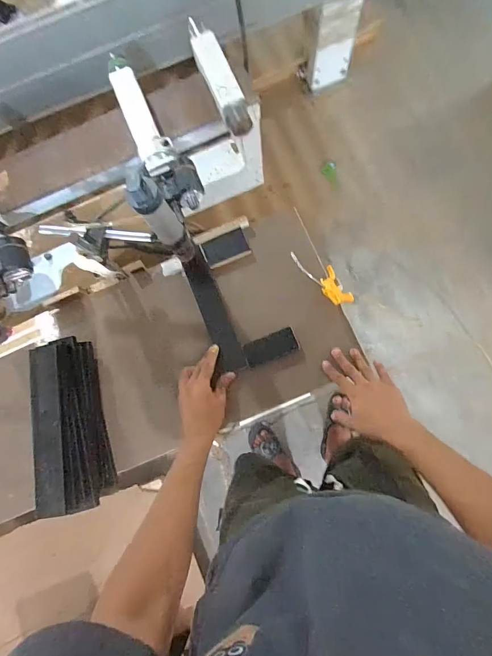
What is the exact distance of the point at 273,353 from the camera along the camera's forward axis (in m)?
0.74

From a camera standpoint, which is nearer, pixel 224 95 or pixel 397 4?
pixel 224 95

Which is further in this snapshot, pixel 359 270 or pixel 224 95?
pixel 359 270

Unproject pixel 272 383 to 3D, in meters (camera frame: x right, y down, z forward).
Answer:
(0.054, 0.114, 0.729)

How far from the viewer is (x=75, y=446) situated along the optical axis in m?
0.64

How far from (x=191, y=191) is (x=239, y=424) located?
1.06 m

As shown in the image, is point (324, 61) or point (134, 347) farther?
point (324, 61)

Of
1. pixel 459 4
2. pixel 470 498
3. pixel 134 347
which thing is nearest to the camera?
pixel 470 498

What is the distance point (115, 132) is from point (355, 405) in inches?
37.78

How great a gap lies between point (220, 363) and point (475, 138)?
1.85 metres

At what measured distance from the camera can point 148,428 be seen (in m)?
0.76

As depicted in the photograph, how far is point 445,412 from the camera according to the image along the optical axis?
1.59 metres

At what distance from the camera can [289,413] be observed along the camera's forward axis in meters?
1.55

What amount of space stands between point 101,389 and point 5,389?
0.869 ft

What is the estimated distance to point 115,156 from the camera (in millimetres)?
1024

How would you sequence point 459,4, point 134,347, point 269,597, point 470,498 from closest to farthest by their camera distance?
1. point 269,597
2. point 470,498
3. point 134,347
4. point 459,4

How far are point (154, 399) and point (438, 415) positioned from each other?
1369mm

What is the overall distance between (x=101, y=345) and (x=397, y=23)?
1921 mm

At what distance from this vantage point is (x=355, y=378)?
66.7cm

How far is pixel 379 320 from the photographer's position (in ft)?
5.19

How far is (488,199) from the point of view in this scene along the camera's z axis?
1.73 m

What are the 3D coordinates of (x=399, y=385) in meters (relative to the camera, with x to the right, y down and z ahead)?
(0.687, 0.258, 1.596)

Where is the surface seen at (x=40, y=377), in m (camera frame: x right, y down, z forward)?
(-0.362, 0.087, 0.628)
